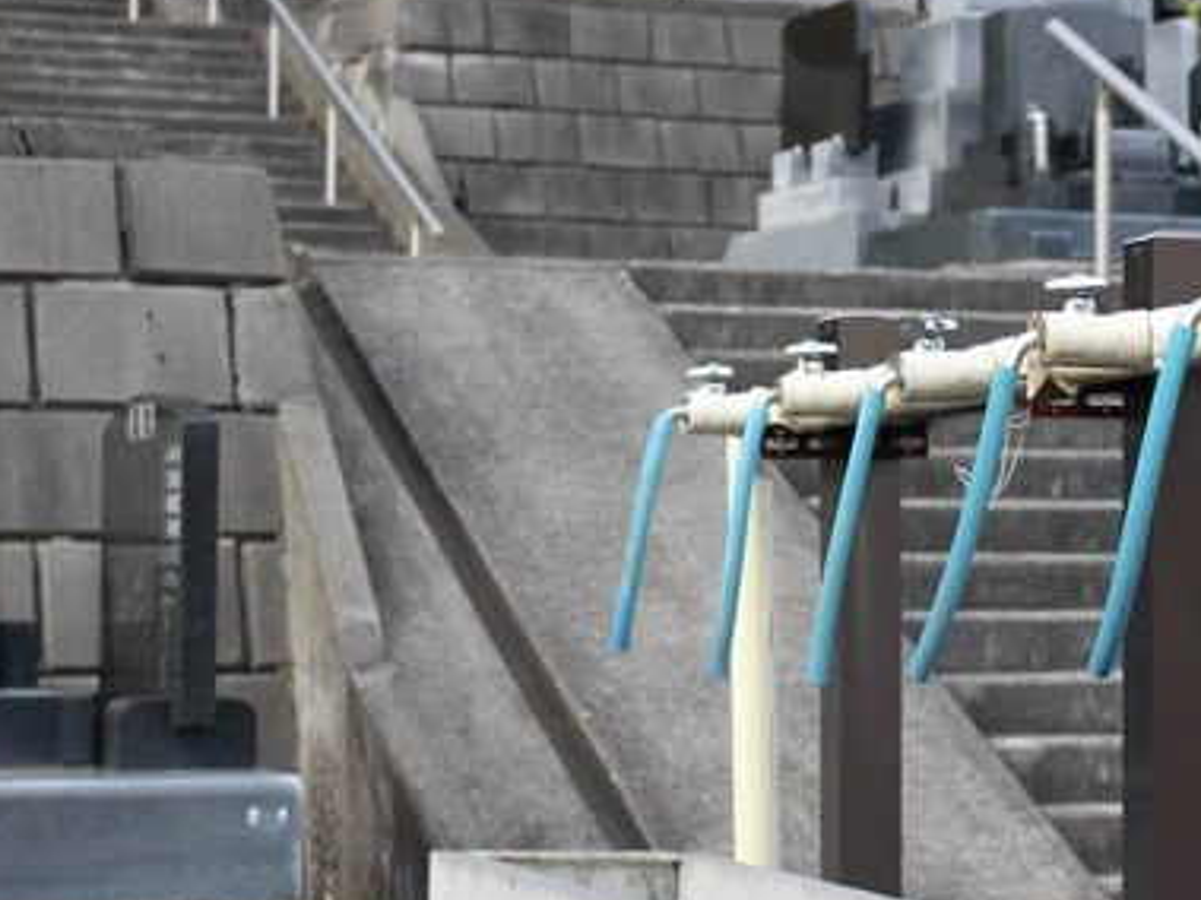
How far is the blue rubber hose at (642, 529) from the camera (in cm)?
572.7
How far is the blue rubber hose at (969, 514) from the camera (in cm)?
437.5
